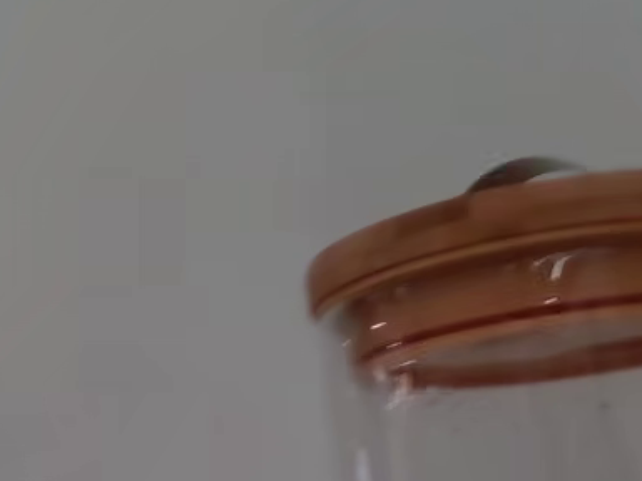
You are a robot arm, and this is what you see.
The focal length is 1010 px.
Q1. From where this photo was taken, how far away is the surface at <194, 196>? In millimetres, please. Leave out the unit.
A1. 615

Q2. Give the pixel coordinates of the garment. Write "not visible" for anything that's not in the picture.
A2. not visible

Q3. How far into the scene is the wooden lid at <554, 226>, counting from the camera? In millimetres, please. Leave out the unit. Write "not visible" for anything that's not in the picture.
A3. 245

